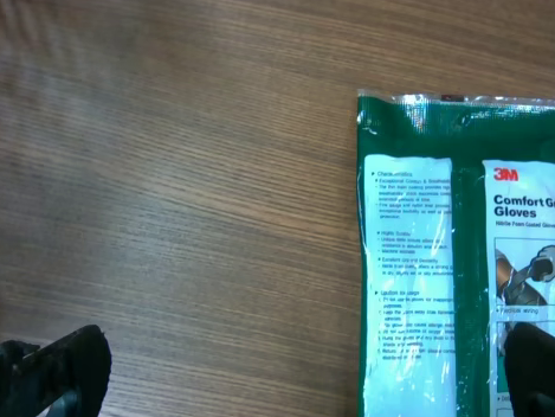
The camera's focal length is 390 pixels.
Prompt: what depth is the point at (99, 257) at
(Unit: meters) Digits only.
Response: 0.236

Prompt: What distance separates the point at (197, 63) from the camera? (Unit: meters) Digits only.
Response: 0.250

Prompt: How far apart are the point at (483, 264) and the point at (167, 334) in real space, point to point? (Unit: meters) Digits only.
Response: 0.188

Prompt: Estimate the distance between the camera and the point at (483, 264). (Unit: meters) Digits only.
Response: 0.211

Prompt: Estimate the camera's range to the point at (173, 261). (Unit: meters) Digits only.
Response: 0.234

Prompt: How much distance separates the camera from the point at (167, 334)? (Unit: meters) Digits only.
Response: 0.229

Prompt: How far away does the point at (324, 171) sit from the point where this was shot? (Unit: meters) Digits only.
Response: 0.238

